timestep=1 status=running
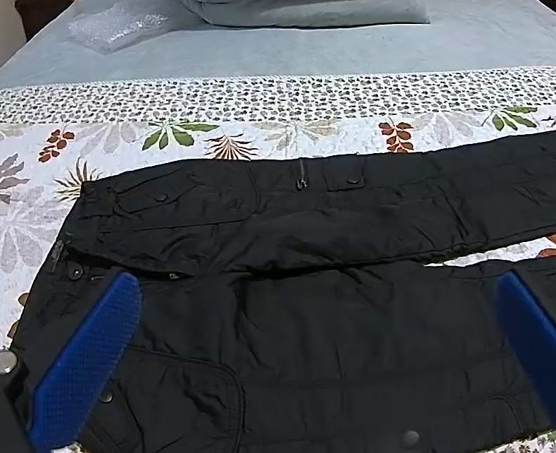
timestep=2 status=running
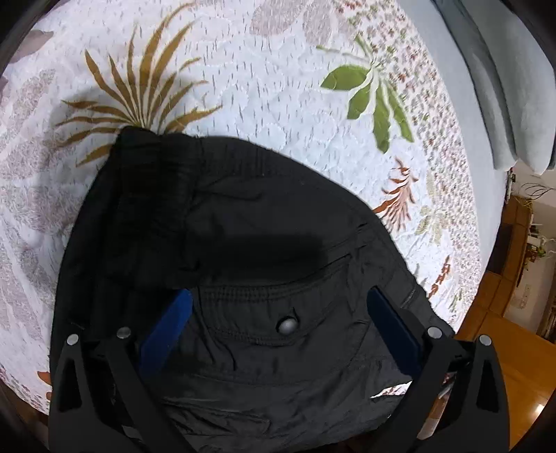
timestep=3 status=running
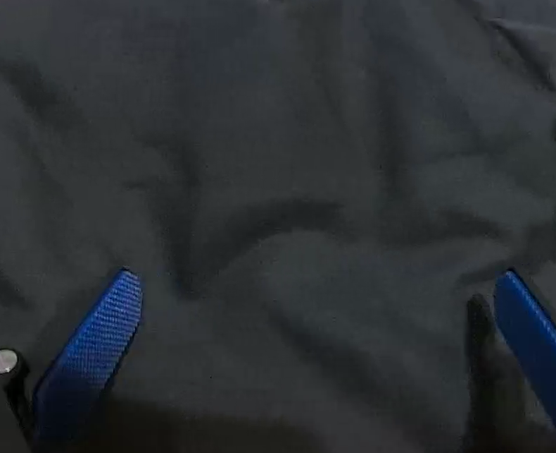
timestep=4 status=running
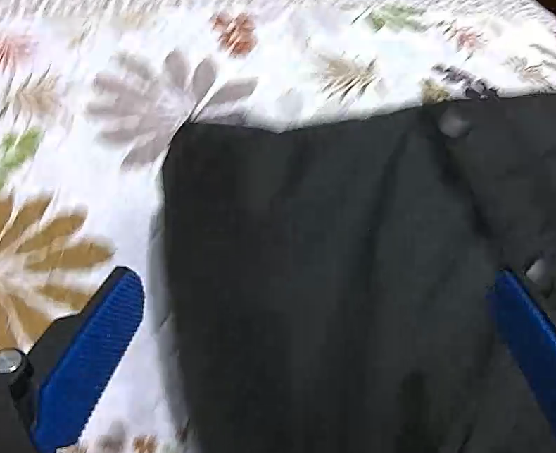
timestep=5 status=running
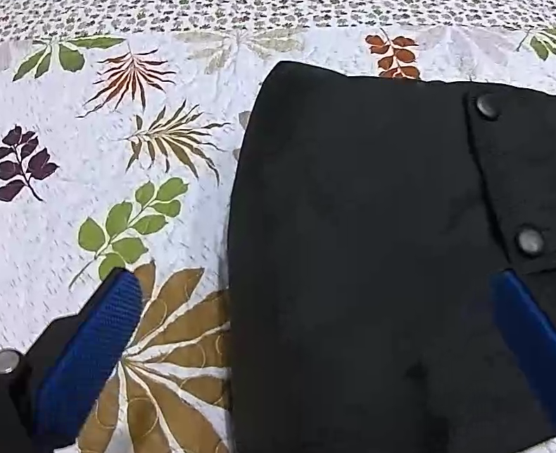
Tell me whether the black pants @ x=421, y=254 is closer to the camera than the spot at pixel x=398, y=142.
Yes

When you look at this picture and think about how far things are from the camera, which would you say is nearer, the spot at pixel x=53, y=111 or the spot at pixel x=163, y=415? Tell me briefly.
Going with the spot at pixel x=163, y=415.

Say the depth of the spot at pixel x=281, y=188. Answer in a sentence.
Its depth is about 218 mm.

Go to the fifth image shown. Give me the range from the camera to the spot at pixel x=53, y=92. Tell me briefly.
Depth: 392 mm.

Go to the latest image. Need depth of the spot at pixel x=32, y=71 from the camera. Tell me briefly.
Somewhere near 413 mm.

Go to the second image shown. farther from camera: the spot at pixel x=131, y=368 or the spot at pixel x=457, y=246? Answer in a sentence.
The spot at pixel x=457, y=246 is further.

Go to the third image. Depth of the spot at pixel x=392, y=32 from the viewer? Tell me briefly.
149 mm or so.

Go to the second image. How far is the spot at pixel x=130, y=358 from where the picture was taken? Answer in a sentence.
The spot at pixel x=130, y=358 sits about 51 mm away.

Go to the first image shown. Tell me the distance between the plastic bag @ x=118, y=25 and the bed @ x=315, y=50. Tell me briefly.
approx 528 mm

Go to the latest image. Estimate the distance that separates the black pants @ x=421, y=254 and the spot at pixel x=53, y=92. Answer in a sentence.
That's roughly 392 mm.

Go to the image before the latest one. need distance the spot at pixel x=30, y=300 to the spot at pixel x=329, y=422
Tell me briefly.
About 201 mm apart.

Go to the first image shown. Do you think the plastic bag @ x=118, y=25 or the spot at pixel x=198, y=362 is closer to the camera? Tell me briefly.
The spot at pixel x=198, y=362, by the look of it.

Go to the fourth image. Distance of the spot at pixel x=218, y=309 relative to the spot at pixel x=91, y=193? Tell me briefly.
Roughly 193 mm in a straight line.

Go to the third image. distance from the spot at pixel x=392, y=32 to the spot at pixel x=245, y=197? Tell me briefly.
About 85 mm apart.

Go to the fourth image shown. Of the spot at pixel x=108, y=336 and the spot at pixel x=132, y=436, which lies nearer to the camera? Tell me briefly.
The spot at pixel x=108, y=336, by the look of it.

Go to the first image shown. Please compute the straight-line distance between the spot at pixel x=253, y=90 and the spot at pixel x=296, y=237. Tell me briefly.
Somewhere around 398 mm.

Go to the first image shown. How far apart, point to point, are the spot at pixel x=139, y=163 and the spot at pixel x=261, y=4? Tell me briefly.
Close to 626 mm.

